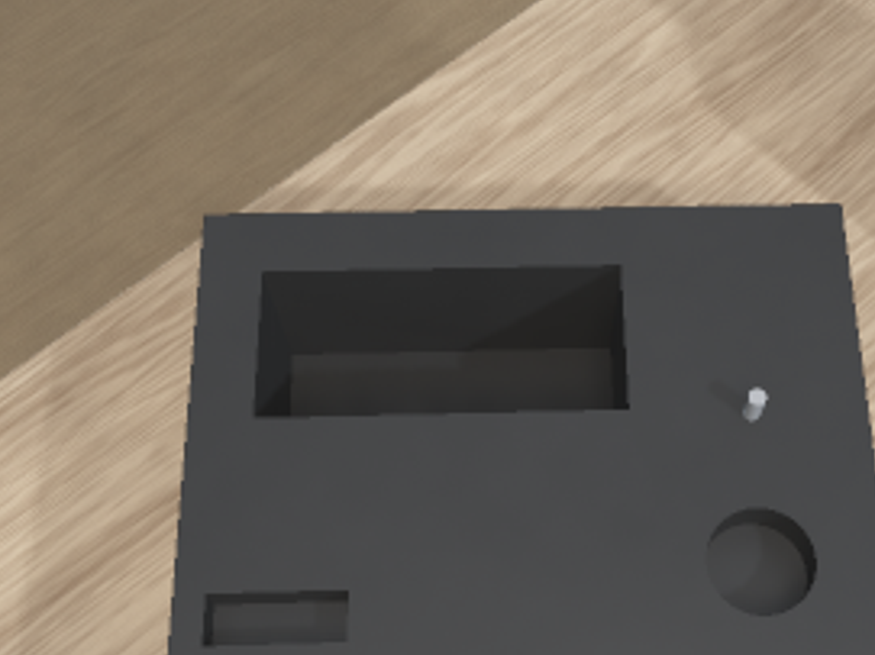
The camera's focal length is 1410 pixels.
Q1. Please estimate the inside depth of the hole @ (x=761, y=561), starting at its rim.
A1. 1.5 cm

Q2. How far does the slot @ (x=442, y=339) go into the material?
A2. 5.9 cm

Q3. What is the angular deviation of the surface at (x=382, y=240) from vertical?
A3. 90 degrees

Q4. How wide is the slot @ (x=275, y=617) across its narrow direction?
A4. 1.4 cm

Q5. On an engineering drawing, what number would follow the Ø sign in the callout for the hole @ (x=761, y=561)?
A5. 3.0 cm

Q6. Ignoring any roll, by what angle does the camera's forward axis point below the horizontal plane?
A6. 64 degrees

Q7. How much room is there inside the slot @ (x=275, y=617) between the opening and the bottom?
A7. 1.2 cm

